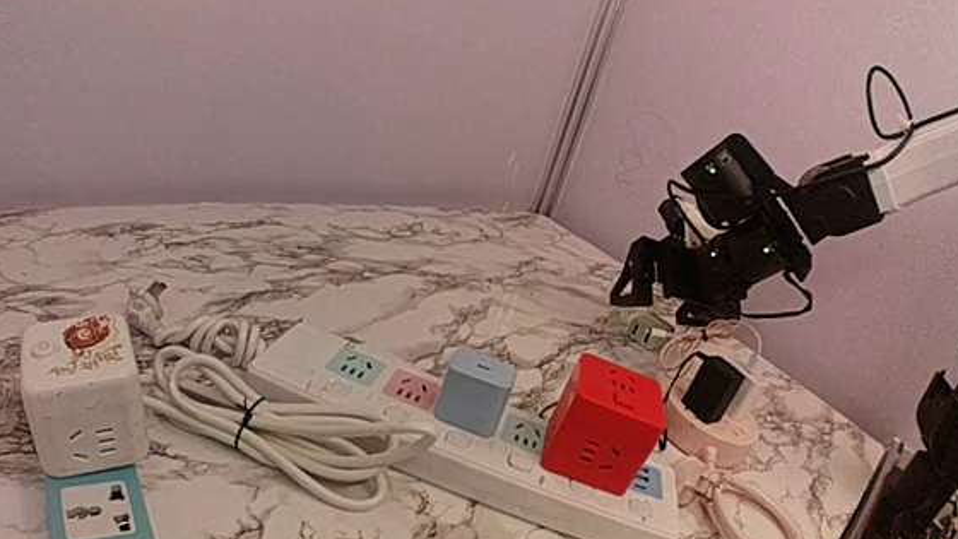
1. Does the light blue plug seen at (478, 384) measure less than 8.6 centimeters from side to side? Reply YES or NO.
YES.
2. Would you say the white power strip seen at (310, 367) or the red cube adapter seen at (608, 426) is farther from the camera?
The white power strip.
